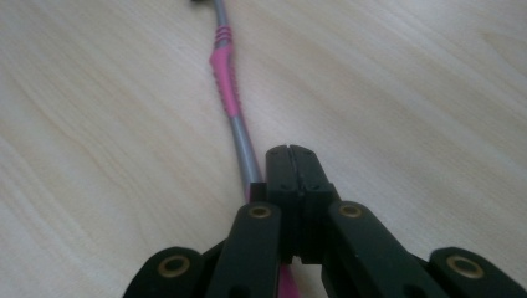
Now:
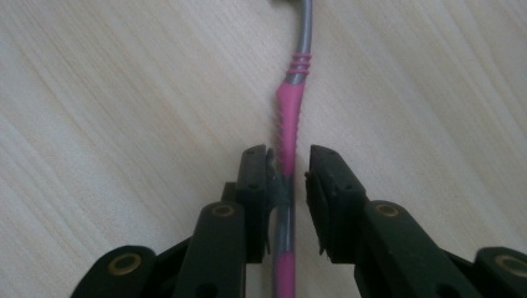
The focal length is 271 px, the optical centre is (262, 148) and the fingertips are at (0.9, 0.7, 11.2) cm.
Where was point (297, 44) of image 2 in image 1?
[217, 22]
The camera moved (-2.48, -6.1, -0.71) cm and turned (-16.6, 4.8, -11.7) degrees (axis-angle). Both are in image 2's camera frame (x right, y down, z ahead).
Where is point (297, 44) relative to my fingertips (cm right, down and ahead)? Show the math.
Match in image 1: (217, 22)
Lens distortion: small
With the camera's turn undone = (217, 22) rotated by (16.6, -4.8, 11.7) degrees = (223, -106)
Shift in y = -106 − 44 = -150 px
Pixels from centre = -106 − 148 = -254 px
Depth = (focal length × move down − pixels from centre × move ahead) ÷ shift = (271 × (-6.1) − (-254) × (-0.71)) ÷ (-150) = (-1653.1 − 180.34) ÷ (-150) = -1833.44 ÷ (-150) = 12.2 cm
Right of the camera = (x − centre x) × depth ÷ focal length = (297 − 262) × 12.2 ÷ 271 = 1.6 cm
Down from the camera = (y − centre y) × depth ÷ focal length = (44 − 148) × 12.2 ÷ 271 = -4.7 cm
Offset = (right, down, depth) − fingertips = (1.6, -4.7, 12.2) − (0.9, 0.7, 11.2) = (0.7, -5.4, 1.0) cm
Between the fingers? no
